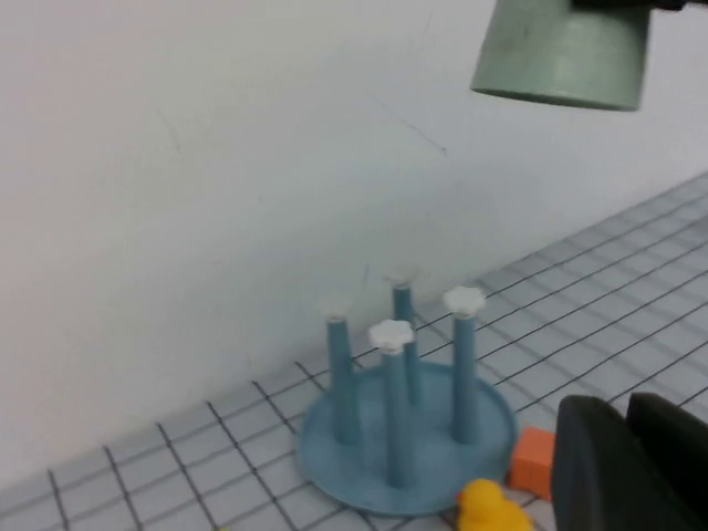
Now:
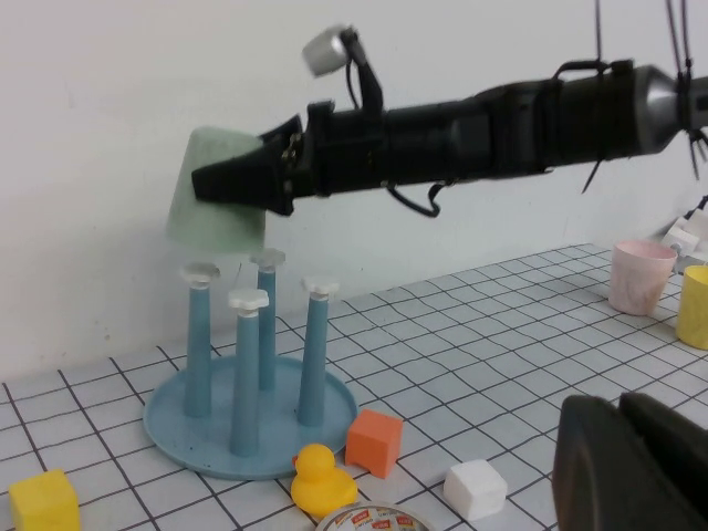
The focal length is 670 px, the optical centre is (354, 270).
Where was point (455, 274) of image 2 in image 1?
[594, 227]
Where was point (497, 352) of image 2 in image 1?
[661, 324]
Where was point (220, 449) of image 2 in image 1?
[378, 482]
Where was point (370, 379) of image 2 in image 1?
[522, 377]
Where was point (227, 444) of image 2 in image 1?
[384, 475]
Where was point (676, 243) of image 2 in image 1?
out of view
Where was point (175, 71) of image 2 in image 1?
[273, 84]
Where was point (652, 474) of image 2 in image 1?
on the gripper
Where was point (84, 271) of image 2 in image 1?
[216, 303]
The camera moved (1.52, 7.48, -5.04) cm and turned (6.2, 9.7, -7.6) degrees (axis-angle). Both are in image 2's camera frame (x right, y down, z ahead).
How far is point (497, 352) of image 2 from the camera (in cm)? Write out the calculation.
Same point in image 1: (661, 324)
Lens distortion: small
Without the rotation = (661, 324) rotated by (-6.2, -9.7, 7.6) degrees = (523, 424)
Shift in y = 424 - 352 = 72 px
Pixels from centre = 424 - 270 = 154 px
Depth = (focal length · move down - pixels from centre · move ahead) / shift = (670 · 7.48 - 154 · (-5.04)) / 72 = (5011.6 - (-776.16)) / 72 = 5787.76 / 72 = 80.4 cm
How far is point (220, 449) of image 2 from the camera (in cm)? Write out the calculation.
Same point in image 1: (378, 482)
Lens distortion: small
Without the rotation = (378, 482) rotated by (-6.2, -9.7, 7.6) degrees = (228, 562)
Shift in y = 562 - 449 = 113 px
Pixels from centre = 562 - 270 = 292 px
Depth = (focal length · move down - pixels from centre · move ahead) / shift = (670 · 7.48 - 292 · (-5.04)) / 113 = (5011.6 - (-1471.68)) / 113 = 6483.28 / 113 = 57.4 cm
